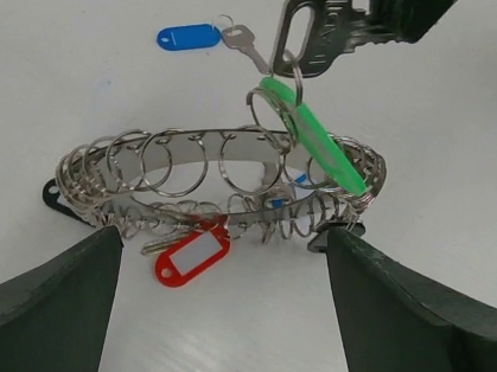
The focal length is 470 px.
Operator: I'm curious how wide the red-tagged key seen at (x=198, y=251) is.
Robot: About 22 mm
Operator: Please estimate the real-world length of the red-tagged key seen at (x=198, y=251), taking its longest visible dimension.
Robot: About 49 mm
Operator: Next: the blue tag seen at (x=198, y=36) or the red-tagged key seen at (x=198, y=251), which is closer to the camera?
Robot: The red-tagged key
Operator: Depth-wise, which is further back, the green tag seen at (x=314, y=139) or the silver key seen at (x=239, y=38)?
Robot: The silver key
